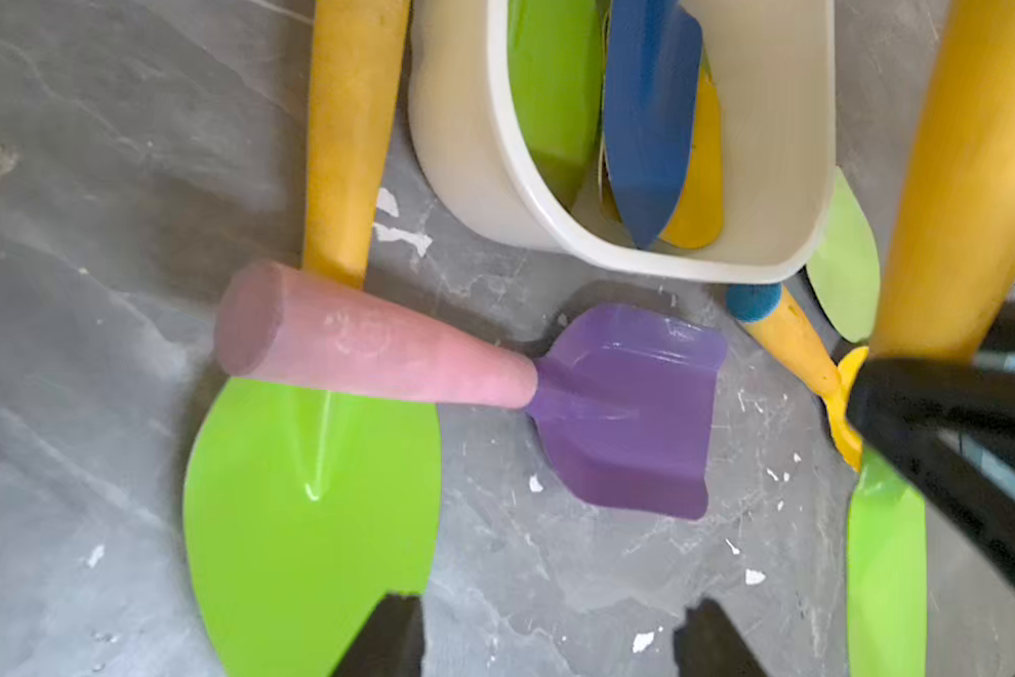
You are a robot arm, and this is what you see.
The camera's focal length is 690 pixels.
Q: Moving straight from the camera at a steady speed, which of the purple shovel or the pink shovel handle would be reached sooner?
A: the pink shovel handle
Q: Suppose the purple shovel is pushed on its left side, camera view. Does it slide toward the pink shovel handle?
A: no
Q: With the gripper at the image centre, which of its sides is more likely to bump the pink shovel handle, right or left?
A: left
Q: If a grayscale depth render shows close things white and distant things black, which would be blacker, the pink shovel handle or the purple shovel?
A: the purple shovel
